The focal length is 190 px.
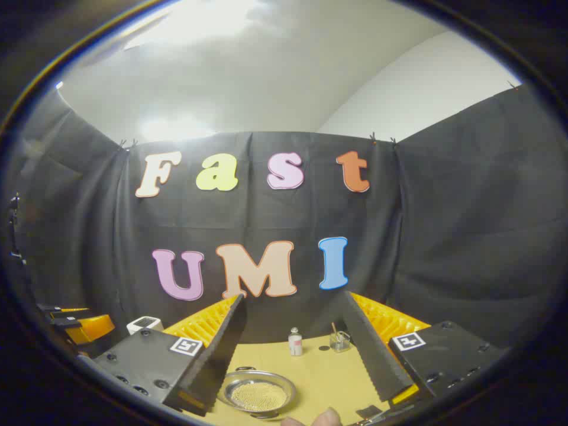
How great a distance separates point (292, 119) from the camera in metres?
2.80

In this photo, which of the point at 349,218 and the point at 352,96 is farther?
the point at 352,96

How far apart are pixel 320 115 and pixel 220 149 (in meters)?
2.48

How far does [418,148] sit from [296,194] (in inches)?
34.08

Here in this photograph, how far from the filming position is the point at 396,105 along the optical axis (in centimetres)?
133.1

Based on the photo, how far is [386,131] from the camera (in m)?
1.49

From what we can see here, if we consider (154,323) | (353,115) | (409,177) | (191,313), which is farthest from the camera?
(353,115)

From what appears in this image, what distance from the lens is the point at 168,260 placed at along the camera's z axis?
2.533ft

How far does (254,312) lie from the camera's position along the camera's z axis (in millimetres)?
800

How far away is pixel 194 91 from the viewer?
1.71 meters

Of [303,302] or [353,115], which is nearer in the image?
[303,302]

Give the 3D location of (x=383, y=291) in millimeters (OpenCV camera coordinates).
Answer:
(582, 528, 916)

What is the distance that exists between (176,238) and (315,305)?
79.6 cm

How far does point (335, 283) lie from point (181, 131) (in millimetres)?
3124

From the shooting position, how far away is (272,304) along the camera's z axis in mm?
824

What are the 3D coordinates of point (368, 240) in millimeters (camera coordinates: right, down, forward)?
(465, 170, 953)

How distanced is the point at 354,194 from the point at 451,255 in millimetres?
662

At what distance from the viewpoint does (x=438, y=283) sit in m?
0.63

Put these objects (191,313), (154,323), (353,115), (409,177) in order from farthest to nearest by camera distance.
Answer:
(353,115), (409,177), (191,313), (154,323)

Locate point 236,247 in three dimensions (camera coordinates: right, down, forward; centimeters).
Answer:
(-22.1, 18.2, 85.0)

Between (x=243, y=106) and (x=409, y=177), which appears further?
(x=243, y=106)

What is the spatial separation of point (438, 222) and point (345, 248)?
53.6 centimetres

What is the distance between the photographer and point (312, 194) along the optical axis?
977mm
